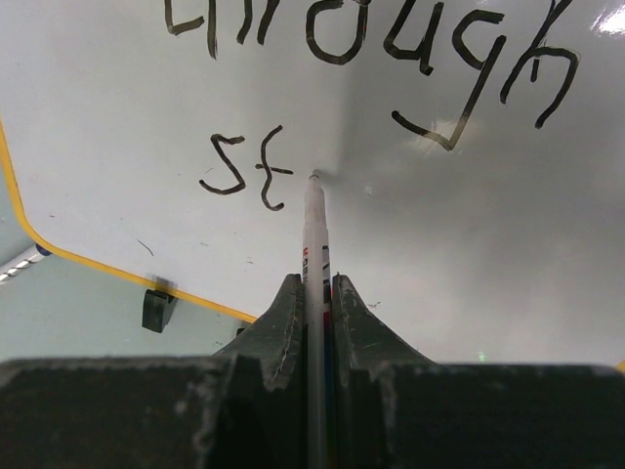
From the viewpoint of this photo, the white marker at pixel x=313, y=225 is 6.1 inches away.
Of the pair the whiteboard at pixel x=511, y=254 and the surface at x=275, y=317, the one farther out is the whiteboard at pixel x=511, y=254.
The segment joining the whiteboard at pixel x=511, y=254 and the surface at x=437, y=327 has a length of 2.4 inches.
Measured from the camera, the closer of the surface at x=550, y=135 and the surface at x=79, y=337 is the surface at x=550, y=135.
